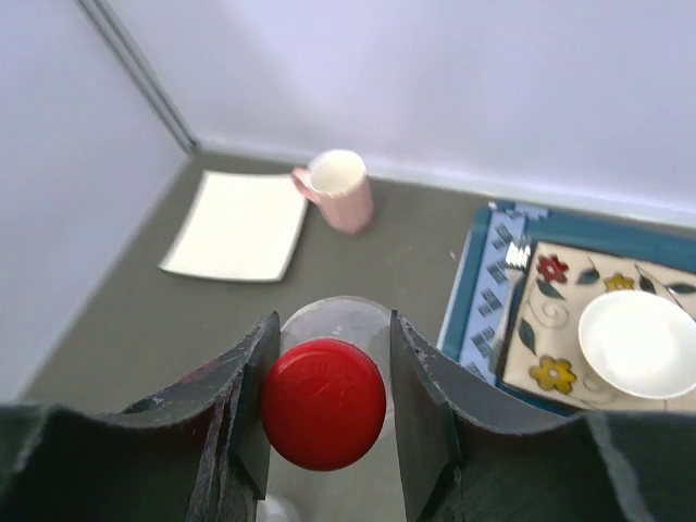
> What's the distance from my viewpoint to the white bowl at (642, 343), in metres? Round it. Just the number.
0.45
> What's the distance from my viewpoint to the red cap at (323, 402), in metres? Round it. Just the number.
0.11
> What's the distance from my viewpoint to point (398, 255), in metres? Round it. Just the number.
0.63
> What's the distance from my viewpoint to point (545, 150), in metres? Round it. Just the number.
0.60
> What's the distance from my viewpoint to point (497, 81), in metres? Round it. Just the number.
0.54
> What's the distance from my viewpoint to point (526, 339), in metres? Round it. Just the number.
0.51
